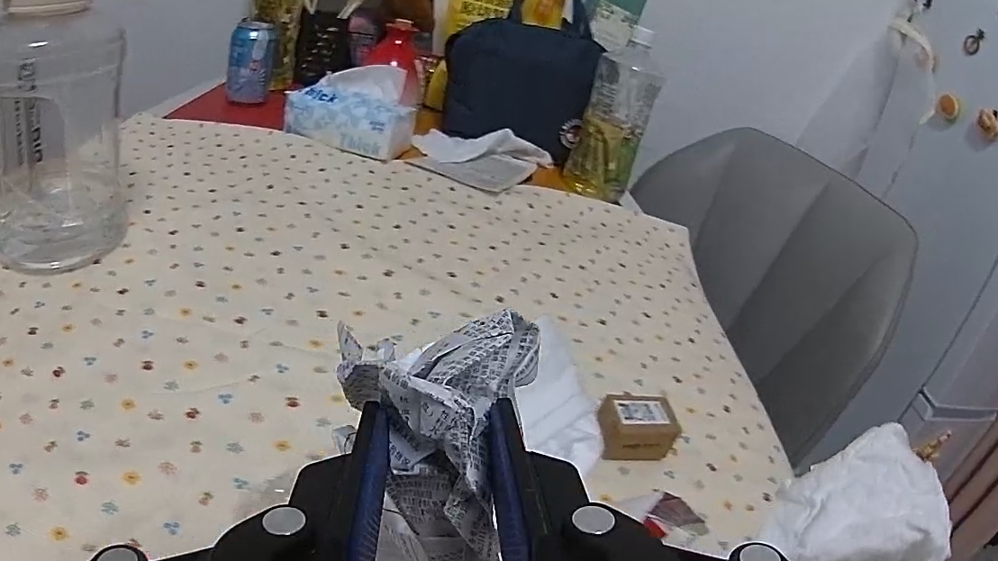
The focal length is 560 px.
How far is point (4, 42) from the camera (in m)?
0.246
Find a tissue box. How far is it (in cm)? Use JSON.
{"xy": [356, 122], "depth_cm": 60.8}
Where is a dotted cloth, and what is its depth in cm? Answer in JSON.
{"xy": [1, 426], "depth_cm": 22.1}
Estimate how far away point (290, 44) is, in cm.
80.8
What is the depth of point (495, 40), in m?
0.705
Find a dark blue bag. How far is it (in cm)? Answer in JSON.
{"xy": [516, 76], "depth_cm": 71.3}
